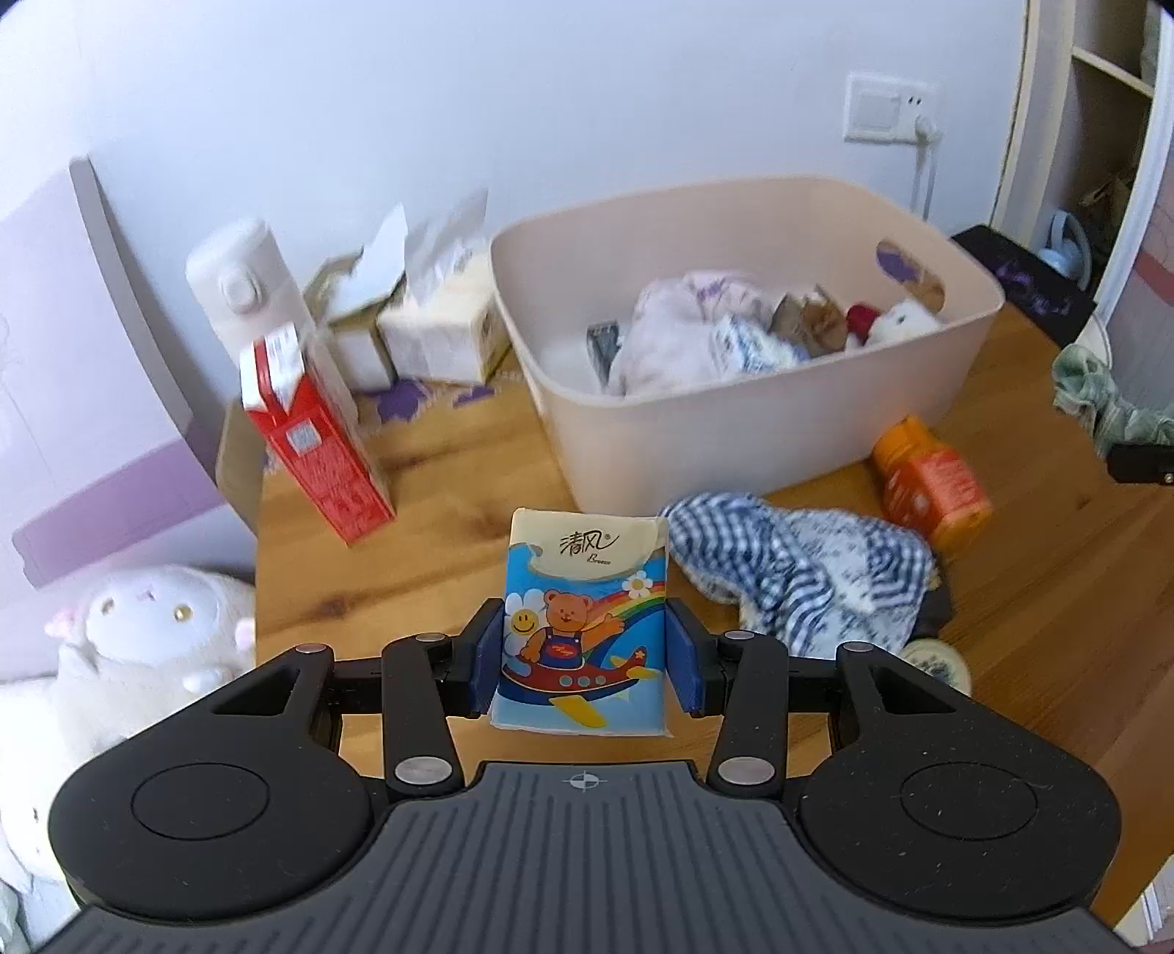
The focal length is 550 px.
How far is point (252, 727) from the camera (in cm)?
6.2
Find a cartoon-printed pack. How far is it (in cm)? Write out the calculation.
Position in the image: (585, 581)
Edges: (576, 733), (590, 515)
Size in the image = sqrt((590 - 576)^2 + (733 - 515)^2) = 218 px
Physical size: about 5.6 cm
Depth = focal length * physical size / size in the image = 550 * 5.6 / 218 = 14.1 cm
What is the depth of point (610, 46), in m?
0.409
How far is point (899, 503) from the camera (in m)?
0.267
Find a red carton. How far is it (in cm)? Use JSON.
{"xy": [291, 382], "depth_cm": 23.0}
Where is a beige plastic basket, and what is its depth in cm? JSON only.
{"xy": [572, 269], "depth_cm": 38.3}
